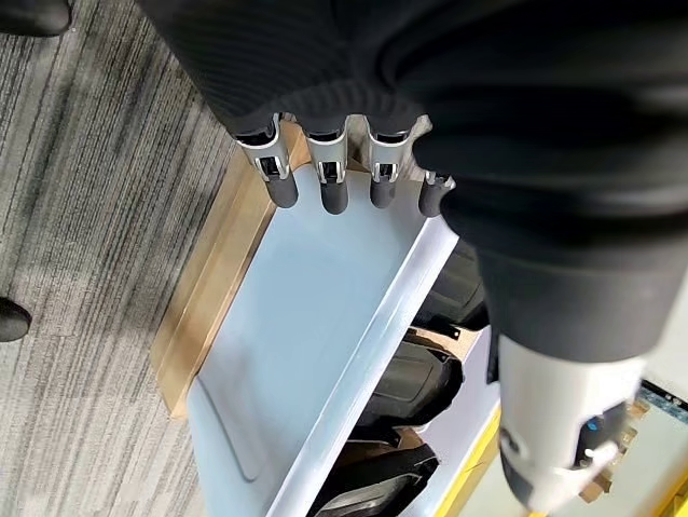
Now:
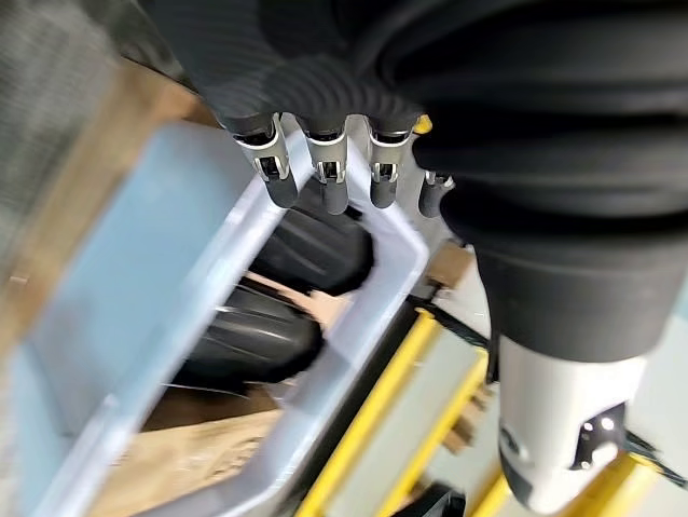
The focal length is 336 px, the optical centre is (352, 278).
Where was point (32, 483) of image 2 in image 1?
out of view
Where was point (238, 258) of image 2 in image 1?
[412, 308]
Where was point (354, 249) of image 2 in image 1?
hidden
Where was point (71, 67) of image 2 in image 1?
[212, 124]
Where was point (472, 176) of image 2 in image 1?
on the gripper
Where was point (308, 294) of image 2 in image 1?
[449, 329]
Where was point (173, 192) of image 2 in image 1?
[320, 235]
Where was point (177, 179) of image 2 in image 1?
[323, 221]
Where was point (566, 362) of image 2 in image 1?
on the gripper
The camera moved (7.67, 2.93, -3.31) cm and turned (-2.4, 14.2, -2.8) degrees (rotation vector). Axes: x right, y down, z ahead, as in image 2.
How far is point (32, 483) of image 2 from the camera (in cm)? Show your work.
Match in image 1: out of view, so can't triangulate
Depth by eye: about 35.8 cm
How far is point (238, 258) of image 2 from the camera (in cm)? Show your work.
Match in image 1: (412, 308)
Lens distortion: small
Corrected for the turn = (412, 308) rotated by (2.4, -14.2, 2.8) degrees = (327, 294)
Parallax in x = 327 - 238 = 89 px
Pixels from centre = 327 - 352 = -25 px
Depth = (focal length * move right - pixels from centre * move ahead) / parallax = (336 * 7.67 - (-25) * (-3.31)) / 89 = (2577.12 - 82.75) / 89 = 2494.37 / 89 = 28.0 cm
